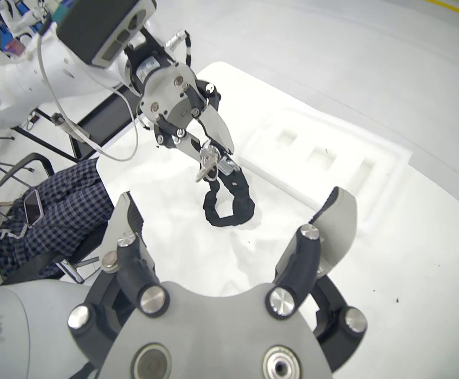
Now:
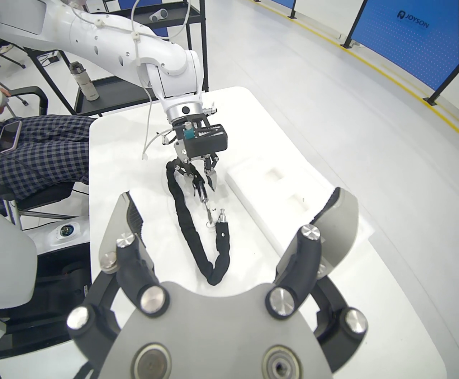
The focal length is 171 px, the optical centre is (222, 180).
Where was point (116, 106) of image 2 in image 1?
[110, 136]
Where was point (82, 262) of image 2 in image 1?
hidden
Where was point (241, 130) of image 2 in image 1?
[234, 107]
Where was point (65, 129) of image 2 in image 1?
[76, 179]
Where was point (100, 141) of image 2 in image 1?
[113, 177]
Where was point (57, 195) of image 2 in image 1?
[98, 239]
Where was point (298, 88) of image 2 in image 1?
[271, 34]
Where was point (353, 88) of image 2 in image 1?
[327, 8]
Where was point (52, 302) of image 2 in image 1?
hidden
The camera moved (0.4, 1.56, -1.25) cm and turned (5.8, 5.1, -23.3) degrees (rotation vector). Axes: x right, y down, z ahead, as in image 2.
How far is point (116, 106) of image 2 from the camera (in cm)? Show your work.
Same point in image 1: (110, 136)
Lens distortion: small
Corrected for the turn = (110, 136) rotated by (-5.8, -5.1, 23.3) degrees = (116, 107)
Disparity in y = 107 - 106 = 1 px, too small to triangulate
Estimated depth: about 94.7 cm
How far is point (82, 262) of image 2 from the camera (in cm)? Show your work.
Same point in image 1: hidden, so can't triangulate
Estimated depth: about 64.0 cm
